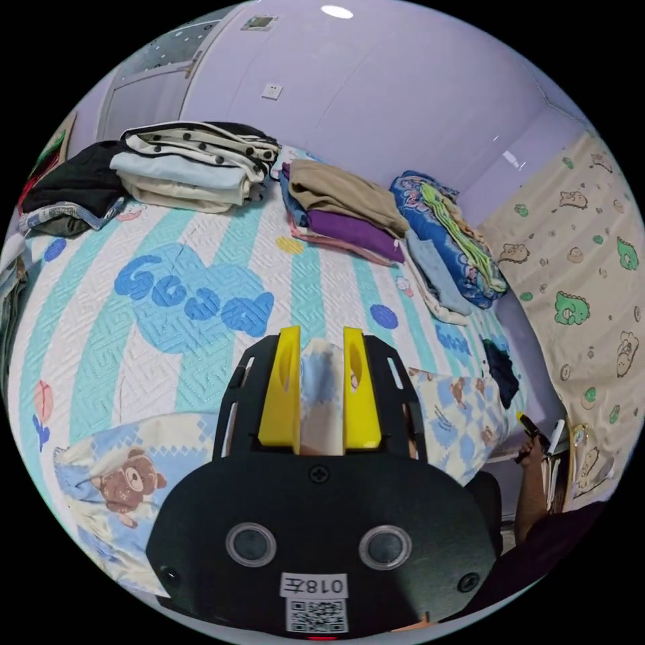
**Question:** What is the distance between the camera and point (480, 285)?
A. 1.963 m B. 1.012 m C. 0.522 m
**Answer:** B

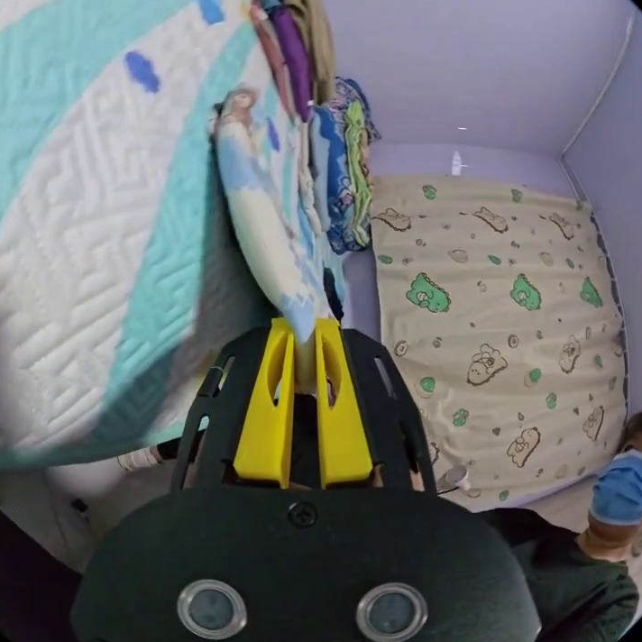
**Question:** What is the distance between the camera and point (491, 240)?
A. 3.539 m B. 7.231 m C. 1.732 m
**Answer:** C

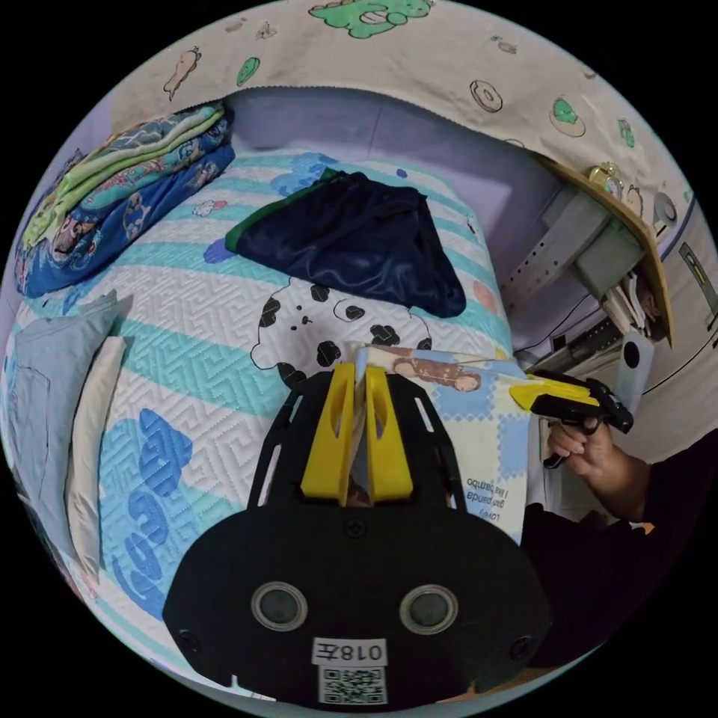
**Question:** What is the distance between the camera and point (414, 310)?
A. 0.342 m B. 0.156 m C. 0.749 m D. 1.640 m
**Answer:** A

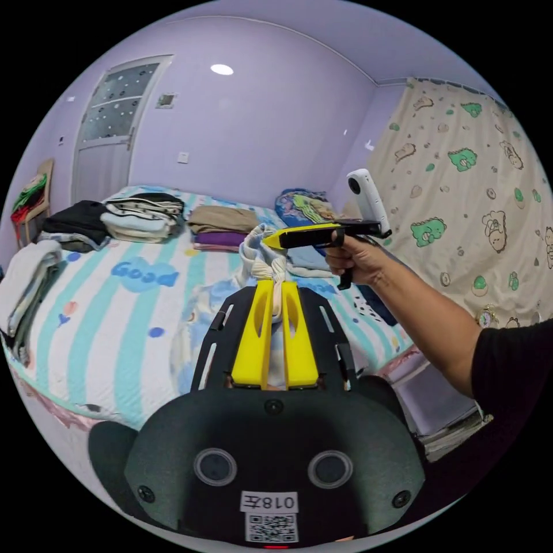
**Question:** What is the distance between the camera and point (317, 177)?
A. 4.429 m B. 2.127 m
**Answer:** B

